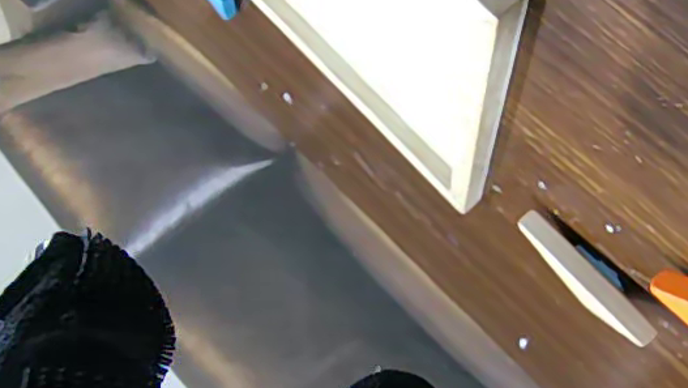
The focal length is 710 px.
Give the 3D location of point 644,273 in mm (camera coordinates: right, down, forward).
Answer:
(103, 27, 231)

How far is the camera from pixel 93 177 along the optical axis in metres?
0.73

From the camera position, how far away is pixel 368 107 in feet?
1.12

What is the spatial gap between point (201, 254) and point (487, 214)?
39.4cm

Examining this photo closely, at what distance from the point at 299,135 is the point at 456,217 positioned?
0.26 m

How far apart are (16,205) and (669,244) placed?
662mm

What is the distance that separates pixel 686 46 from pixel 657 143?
0.04 m

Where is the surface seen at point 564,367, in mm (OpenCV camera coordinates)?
(133, 104, 409)

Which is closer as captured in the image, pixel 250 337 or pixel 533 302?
pixel 533 302

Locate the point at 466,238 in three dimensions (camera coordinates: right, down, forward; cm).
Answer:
(6.9, 2.5, 39.3)

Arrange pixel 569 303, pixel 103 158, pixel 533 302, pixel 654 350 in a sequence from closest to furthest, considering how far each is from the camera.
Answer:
pixel 654 350 < pixel 569 303 < pixel 533 302 < pixel 103 158

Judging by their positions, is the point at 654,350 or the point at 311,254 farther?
the point at 311,254

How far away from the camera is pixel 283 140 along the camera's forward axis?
69.5cm

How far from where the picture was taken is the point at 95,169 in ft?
2.42

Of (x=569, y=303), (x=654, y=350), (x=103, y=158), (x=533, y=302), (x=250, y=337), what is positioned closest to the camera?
(x=654, y=350)

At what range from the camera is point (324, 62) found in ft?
1.16

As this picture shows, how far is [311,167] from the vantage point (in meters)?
0.67

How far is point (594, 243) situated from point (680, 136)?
9.0 centimetres

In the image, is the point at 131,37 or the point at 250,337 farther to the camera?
the point at 131,37

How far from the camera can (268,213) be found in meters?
0.68

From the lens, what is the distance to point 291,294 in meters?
0.64

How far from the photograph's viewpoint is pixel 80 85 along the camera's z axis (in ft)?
2.61

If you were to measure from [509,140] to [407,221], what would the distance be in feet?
0.78
